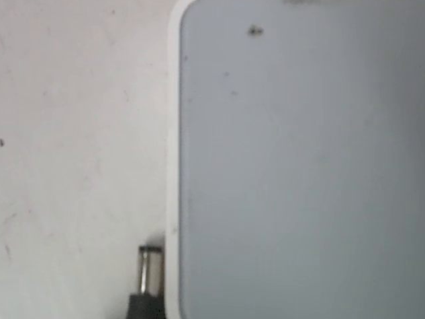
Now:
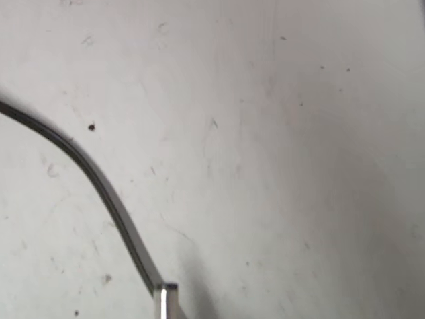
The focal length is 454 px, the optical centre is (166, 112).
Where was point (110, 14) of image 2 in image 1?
out of view
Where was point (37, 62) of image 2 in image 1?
out of view
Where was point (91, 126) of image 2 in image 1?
out of view
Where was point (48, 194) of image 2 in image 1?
out of view
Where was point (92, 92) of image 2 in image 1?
out of view
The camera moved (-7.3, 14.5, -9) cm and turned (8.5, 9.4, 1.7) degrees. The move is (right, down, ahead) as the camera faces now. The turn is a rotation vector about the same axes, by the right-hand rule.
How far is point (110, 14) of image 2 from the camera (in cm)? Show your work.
Match in image 1: out of view, so can't triangulate
Estimated depth ~ 14.7 cm
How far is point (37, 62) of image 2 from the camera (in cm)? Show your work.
Match in image 1: out of view, so can't triangulate
Estimated depth ~ 13.7 cm
